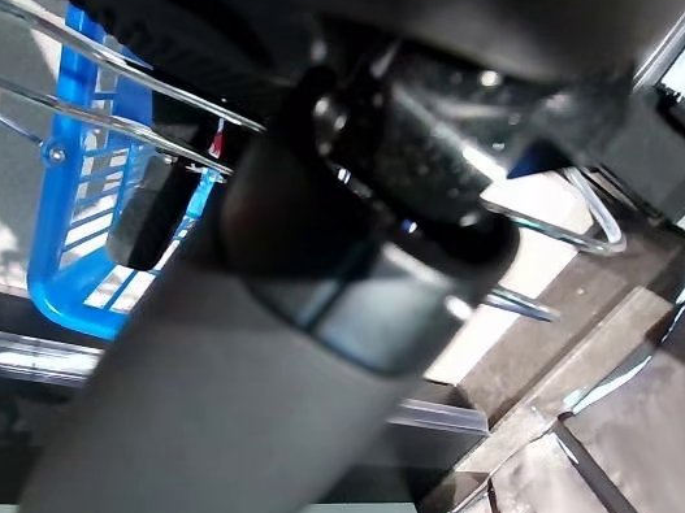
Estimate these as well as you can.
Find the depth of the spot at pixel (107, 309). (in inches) About 11.4 in
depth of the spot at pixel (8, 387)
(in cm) About 47.1 cm
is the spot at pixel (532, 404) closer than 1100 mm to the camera Yes
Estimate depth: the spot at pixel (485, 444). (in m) About 0.901 m
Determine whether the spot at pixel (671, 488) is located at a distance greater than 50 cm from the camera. Yes
